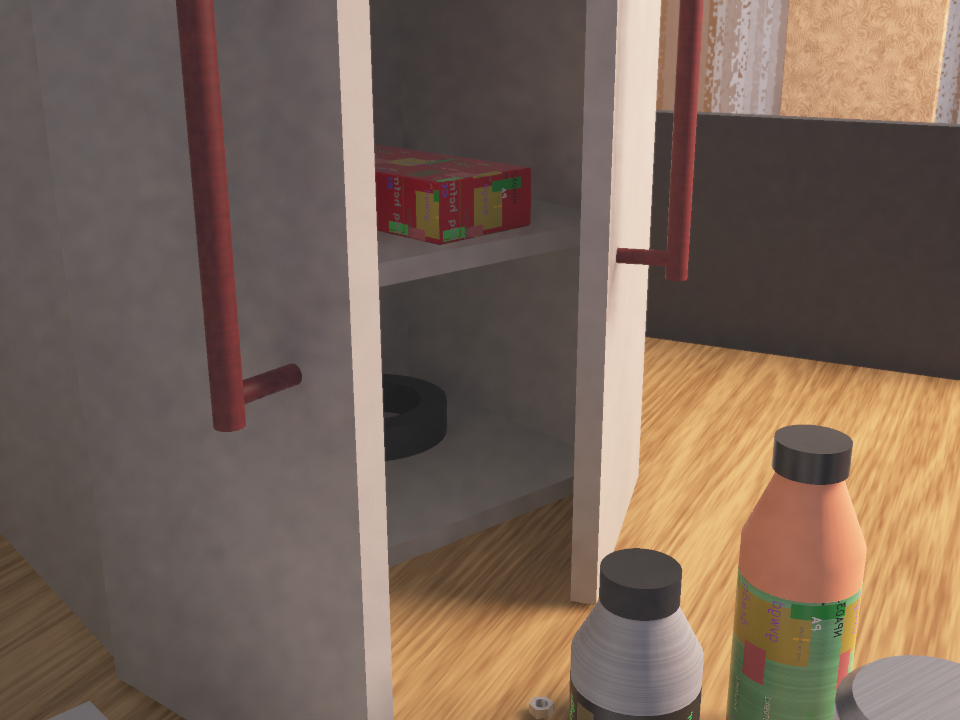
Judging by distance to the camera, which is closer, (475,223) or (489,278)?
(475,223)

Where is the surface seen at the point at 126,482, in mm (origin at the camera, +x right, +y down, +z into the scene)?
(-153, 53, 476)

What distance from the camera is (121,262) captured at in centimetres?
43.6

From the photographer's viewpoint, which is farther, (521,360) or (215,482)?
(521,360)

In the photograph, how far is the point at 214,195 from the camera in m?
0.338

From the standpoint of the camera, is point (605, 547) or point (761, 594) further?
point (605, 547)

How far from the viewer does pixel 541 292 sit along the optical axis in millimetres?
758

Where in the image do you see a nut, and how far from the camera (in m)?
(541, 707), 0.509 m

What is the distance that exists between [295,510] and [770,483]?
0.621ft

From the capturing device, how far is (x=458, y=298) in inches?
32.74

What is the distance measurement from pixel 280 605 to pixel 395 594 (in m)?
0.182

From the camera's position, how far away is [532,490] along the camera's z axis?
699mm

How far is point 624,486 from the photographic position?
0.669 m

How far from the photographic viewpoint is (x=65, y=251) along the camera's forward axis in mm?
459

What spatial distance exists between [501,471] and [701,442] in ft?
0.549

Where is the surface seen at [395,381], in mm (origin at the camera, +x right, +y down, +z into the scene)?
(-63, 16, 822)

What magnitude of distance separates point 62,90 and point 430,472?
37.0 cm

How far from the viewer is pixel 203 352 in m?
0.417
